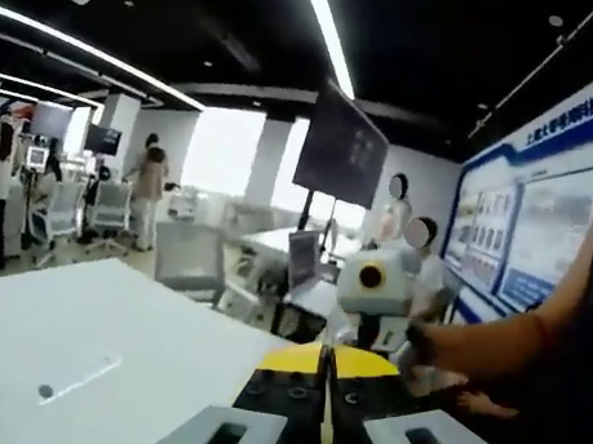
Which object has the greater depth, point column 364, row 172 or the blue wall board at pixel column 535, row 201?

The blue wall board at pixel column 535, row 201.

Which object has the greater depth, point column 181, row 127 or point column 561, row 165?

Point column 181, row 127.

Which object has the greater depth, point column 102, row 302 or point column 186, row 279?

Point column 186, row 279.

Which object has the greater depth, point column 160, row 263 or point column 319, row 211?

Point column 319, row 211.

Estimate how far the blue wall board at pixel column 535, row 201 lies from point column 160, row 263 in the physical scene. Roughly is fine.

Roughly 2.6m.

How far is it from point column 186, row 279 over to point column 181, row 127? Roughly is fine.

Roughly 4.8m.

how far apart point column 364, row 172 and point column 561, row 165
Roughly is fine.

Roughly 1.6m.

